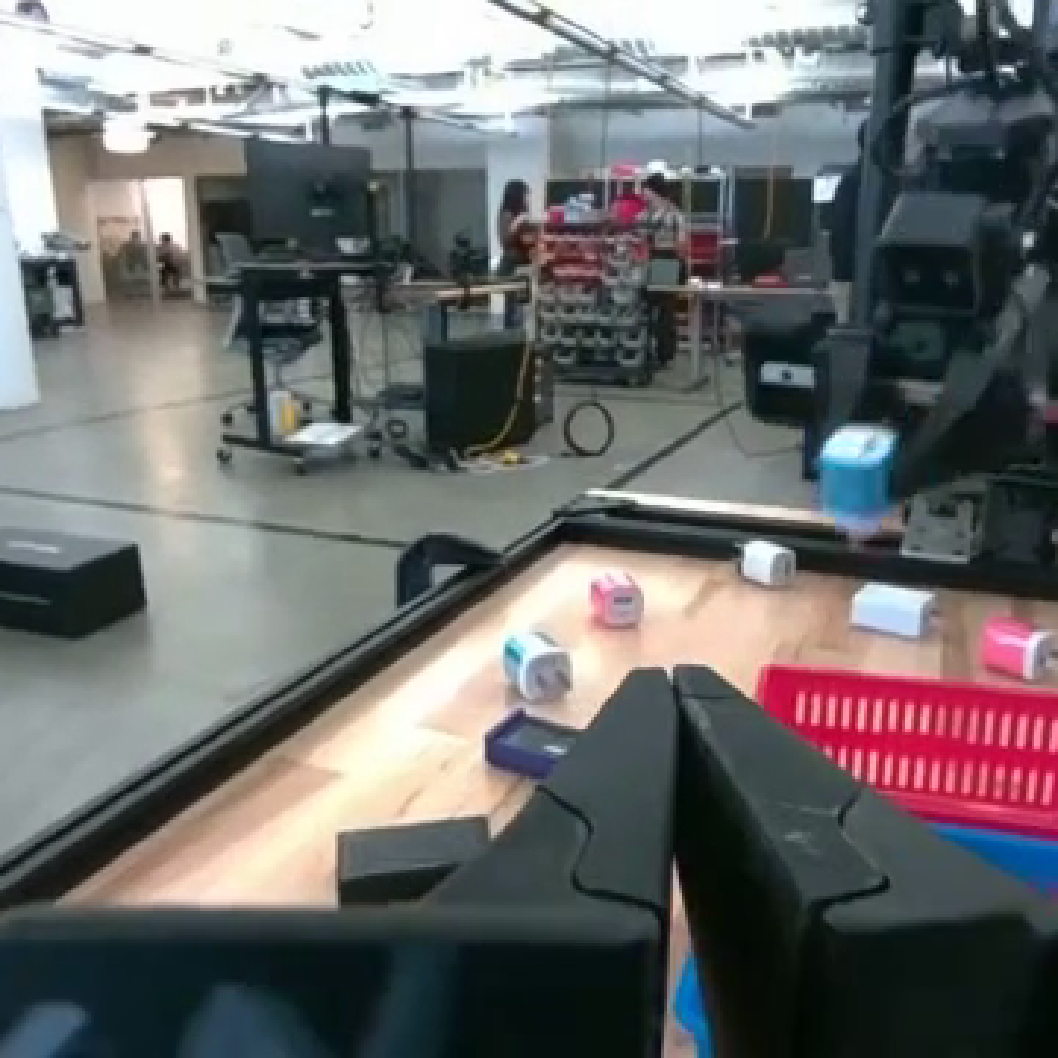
Would you mind estimating how wide the monitor at pixel [312, 177] is? Measure in m.
0.47

Depth reading at the red basket? Measure in m.
0.44

Could you tell me how far apart the monitor at pixel [312, 177] and the red basket at pixel [997, 759] really are? Measure in m.
3.86

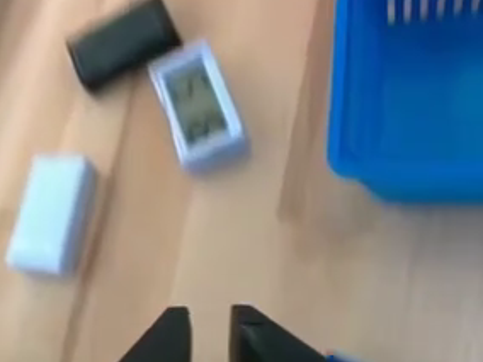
Depth reading at the small white block at pixel [51, 218]? Measure in m.
0.30

